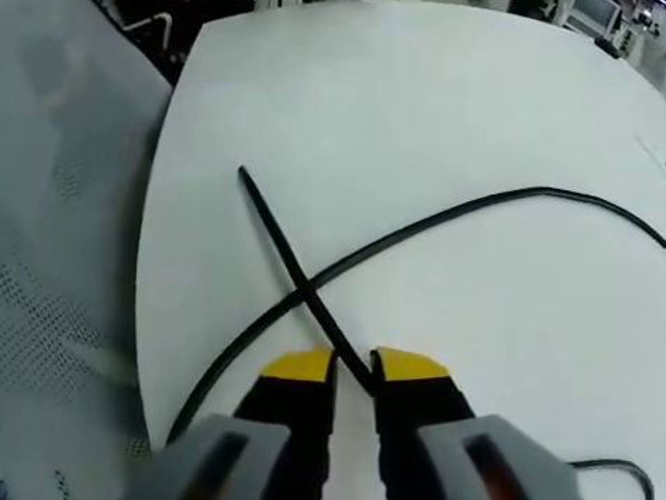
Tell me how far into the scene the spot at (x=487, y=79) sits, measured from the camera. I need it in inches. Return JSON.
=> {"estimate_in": 10.1}
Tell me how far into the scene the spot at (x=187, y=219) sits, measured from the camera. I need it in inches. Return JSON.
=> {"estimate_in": 6.9}
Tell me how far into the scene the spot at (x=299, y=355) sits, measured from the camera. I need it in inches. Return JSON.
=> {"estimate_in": 4.3}
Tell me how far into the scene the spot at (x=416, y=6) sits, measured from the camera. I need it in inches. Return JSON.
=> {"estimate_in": 15.5}
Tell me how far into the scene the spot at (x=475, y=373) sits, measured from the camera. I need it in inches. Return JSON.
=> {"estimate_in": 4.9}
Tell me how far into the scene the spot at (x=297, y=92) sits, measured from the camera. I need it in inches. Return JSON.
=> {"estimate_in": 9.4}
